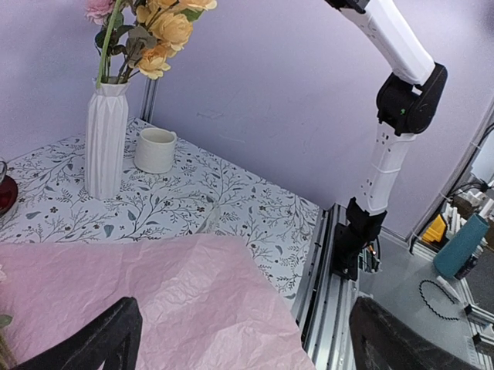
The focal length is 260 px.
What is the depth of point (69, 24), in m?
0.443
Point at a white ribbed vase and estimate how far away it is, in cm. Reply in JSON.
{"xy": [106, 139], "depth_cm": 41.9}
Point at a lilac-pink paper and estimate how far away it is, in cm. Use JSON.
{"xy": [154, 293], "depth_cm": 35.6}
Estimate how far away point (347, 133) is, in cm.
70.6
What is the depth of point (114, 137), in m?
0.430
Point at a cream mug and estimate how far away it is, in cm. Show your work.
Pixel: (154, 149)
Edge pixels: (135, 147), (174, 153)
Span in the image = √((174 − 135)² + (153 − 147)²) = 39 px
Physical span ≈ 9.6 cm
Distance = focal length × physical span / span in the image = 260 × 9.6 / 39 = 64.0 cm
